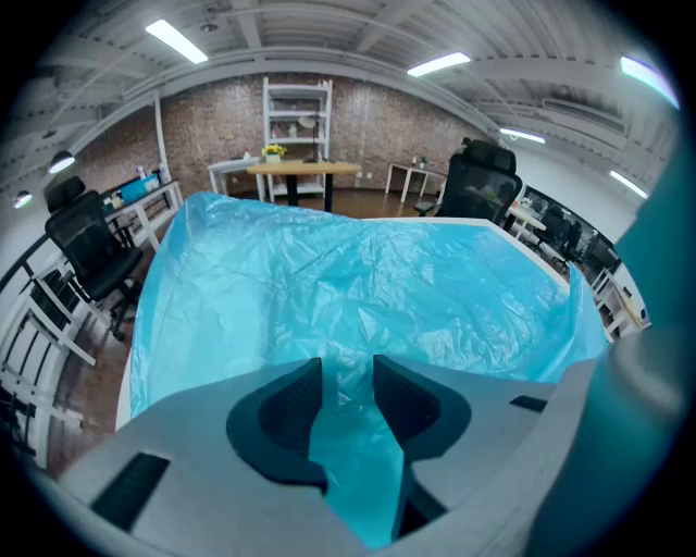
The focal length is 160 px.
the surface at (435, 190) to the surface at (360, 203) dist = 2.90 m
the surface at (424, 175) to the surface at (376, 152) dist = 1.51 m
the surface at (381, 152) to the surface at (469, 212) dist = 3.18 m
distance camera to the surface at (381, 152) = 3.13 m
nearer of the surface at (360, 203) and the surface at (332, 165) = The surface at (332, 165)
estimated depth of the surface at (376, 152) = 3.11 m
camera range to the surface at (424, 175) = 3.68 m
